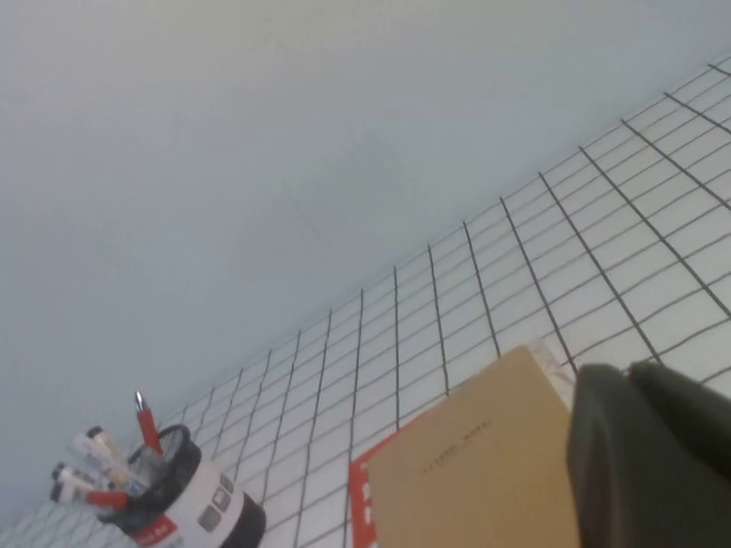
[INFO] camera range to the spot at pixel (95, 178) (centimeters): 78.6
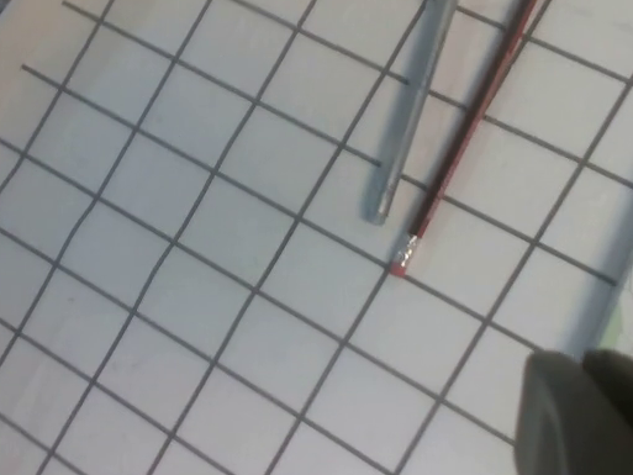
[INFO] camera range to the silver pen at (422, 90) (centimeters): 35.2
